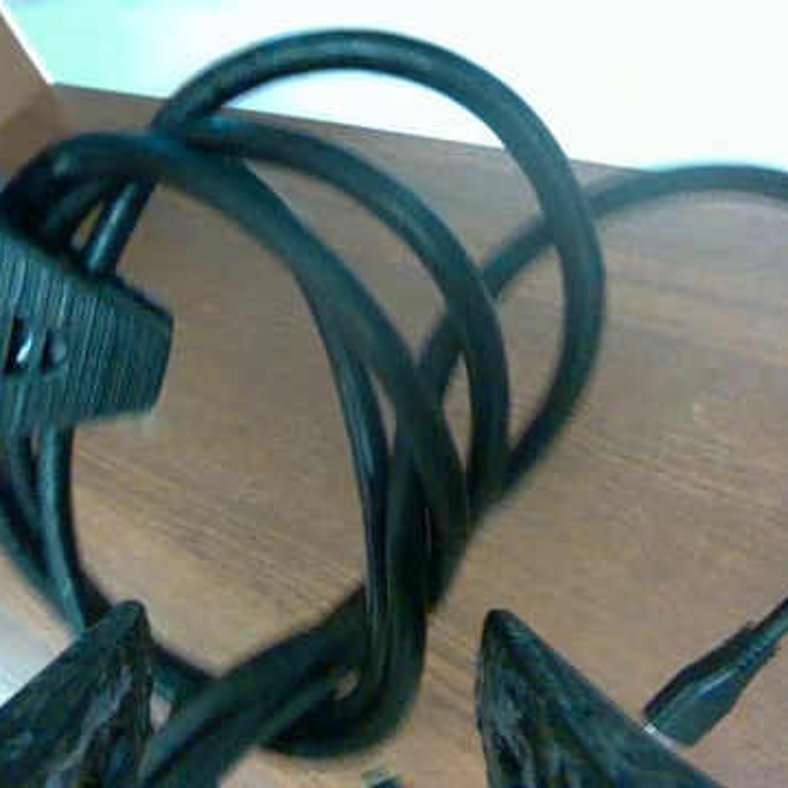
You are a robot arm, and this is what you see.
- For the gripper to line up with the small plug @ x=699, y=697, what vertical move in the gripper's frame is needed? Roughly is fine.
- down 0.21 m
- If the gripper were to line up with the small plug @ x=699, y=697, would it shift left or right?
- right
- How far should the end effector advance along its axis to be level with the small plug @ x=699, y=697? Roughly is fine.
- 0.18 m
